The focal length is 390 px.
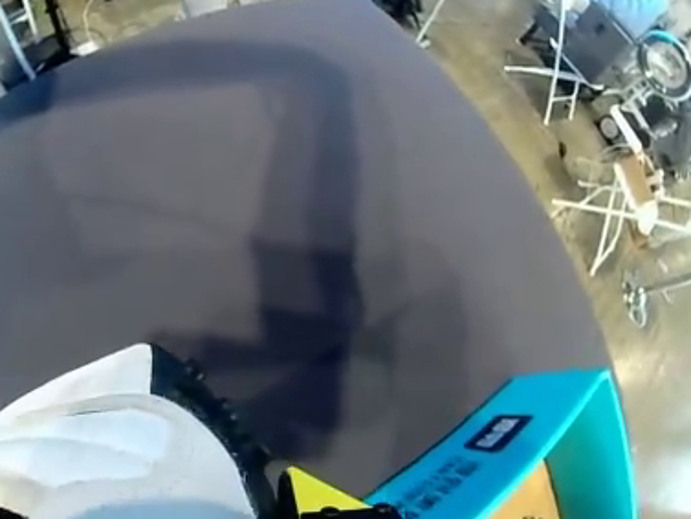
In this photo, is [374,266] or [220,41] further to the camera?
[220,41]

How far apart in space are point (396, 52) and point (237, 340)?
0.510 meters

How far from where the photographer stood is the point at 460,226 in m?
0.473

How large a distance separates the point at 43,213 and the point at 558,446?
64.0 cm

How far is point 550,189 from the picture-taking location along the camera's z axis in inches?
73.08

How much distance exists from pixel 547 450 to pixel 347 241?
27.8cm

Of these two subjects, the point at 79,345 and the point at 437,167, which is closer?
the point at 79,345

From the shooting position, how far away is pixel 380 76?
527mm

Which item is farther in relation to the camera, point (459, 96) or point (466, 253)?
point (459, 96)

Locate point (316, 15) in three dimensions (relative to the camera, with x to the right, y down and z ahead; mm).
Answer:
(-22, -401, 546)

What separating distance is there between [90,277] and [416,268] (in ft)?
1.109

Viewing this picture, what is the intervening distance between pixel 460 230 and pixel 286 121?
0.244 meters

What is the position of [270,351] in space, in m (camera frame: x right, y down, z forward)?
(-0.068, 0.084, 0.343)

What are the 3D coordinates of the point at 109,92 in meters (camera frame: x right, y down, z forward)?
(-0.271, -0.220, 0.382)

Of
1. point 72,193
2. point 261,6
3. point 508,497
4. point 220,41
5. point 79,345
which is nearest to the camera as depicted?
point 79,345

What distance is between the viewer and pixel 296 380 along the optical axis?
13.45 inches

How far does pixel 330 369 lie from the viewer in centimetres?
35.6

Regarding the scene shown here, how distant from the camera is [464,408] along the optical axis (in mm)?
394

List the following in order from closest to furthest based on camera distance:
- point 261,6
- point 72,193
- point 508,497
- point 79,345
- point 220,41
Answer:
point 79,345, point 72,193, point 508,497, point 220,41, point 261,6

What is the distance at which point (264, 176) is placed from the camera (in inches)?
15.88

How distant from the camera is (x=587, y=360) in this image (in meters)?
0.492

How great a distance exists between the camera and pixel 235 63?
0.454m

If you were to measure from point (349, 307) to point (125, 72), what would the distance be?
0.401 meters
